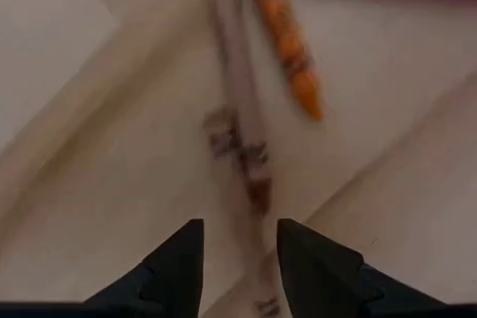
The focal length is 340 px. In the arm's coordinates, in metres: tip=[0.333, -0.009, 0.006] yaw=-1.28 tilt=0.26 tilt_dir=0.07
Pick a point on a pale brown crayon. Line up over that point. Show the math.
Pale brown crayon: pixel (245, 200)
Where the gripper would land: (240, 226)
Error right in the picture ≈ 0.002 m
Error up in the picture ≈ 0.010 m
Picture right, in the arm's axes = (cos(yaw), sin(yaw)) = (cos(-1.28), sin(-1.28)) = (0.287, -0.958)
Picture up, in the arm's axes = (-sin(yaw), cos(yaw)) = (0.958, 0.287)
Move = error right × picture right + error up × picture up = 0.002 × (0.287, -0.958) + 0.010 × (0.958, 0.287) = (0.010, 0.001) m
Target = tip + move = (0.333, -0.009) + (0.010, 0.001) = (0.343, -0.008) m
Distance to move = √(0.010² + 0.001²) = 0.010 m
Already lined up (within 0.02 m)? 0.010 < 0.02, so yes
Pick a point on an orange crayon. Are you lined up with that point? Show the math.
Orange crayon: pixel (290, 50)
Where the gripper would land: (240, 226)
Error right in the picture ≈ 0.015 m
Error up in the picture ≈ 0.060 m
Picture right, in the arm's axes = (cos(yaw), sin(yaw)) = (cos(-1.28), sin(-1.28)) = (0.287, -0.958)
Picture up, in the arm's axes = (-sin(yaw), cos(yaw)) = (0.958, 0.287)
Move = error right × picture right + error up × picture up = 0.015 × (0.287, -0.958) + 0.060 × (0.958, 0.287) = (0.062, 0.003) m
Target = tip + move = (0.333, -0.009) + (0.062, 0.003) = (0.395, -0.006) m
Distance to move = √(0.062² + 0.003²) = 0.062 m
Lined up (within 0.02 m)? 0.062 ≥ 0.02, so no
